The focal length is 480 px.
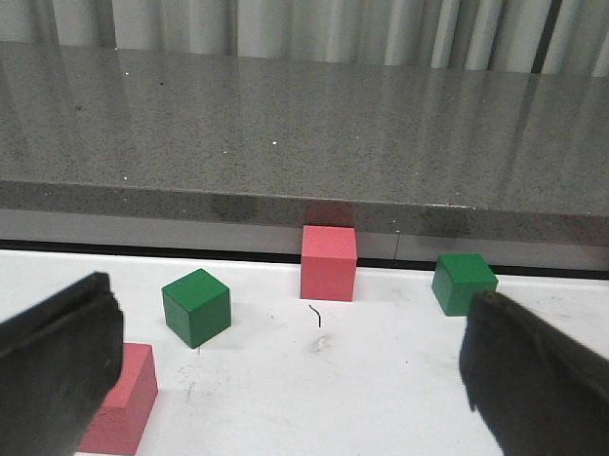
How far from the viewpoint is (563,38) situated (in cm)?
103.2

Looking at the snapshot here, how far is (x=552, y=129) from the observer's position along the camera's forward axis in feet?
2.514

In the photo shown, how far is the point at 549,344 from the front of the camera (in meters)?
0.077

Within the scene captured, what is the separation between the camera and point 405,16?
3.343 ft

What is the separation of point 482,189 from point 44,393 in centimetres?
56.8

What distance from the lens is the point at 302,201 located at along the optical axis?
1.786 ft

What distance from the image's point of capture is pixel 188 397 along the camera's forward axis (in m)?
0.429

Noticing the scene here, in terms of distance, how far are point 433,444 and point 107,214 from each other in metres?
0.421

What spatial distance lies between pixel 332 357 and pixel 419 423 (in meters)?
0.098

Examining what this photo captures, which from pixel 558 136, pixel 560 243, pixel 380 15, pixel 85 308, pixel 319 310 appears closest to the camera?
pixel 85 308

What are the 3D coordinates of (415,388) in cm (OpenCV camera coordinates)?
(10.1, 14.6, 44.8)

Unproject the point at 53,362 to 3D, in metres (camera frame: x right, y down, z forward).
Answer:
(-0.040, 0.022, 0.078)

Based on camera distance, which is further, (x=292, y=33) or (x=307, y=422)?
(x=292, y=33)

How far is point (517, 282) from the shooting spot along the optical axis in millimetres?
585

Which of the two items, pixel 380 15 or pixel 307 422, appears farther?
pixel 380 15

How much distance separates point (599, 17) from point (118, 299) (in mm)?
1112

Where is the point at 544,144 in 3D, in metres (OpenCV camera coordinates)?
(0.354, -0.124, 0.708)

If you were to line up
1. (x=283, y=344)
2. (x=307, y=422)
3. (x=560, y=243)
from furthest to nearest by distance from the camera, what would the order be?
(x=560, y=243), (x=283, y=344), (x=307, y=422)

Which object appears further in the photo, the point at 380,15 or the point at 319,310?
the point at 380,15

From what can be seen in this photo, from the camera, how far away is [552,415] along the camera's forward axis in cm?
7.7

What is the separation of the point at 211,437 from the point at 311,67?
0.814 m

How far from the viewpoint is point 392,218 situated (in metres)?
0.553

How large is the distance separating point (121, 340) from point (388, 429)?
360 mm
